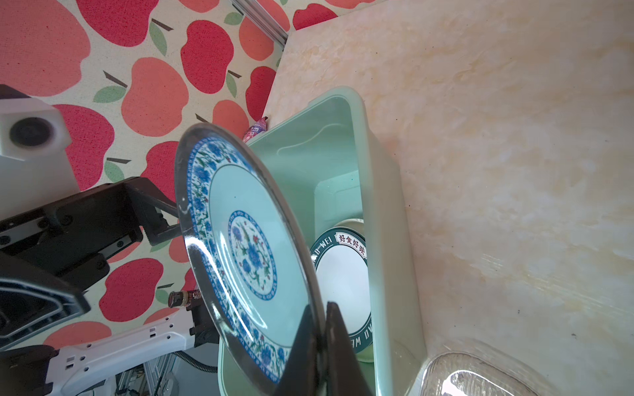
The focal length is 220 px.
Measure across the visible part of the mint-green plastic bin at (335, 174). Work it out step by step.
True size: about 36.1 cm
Edges: (301, 111), (425, 355)
Size in the image = sqrt((425 - 301)^2 + (355 - 111)^2) = 274 px
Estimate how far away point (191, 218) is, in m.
0.17
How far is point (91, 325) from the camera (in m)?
0.61
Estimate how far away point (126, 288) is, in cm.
65.2
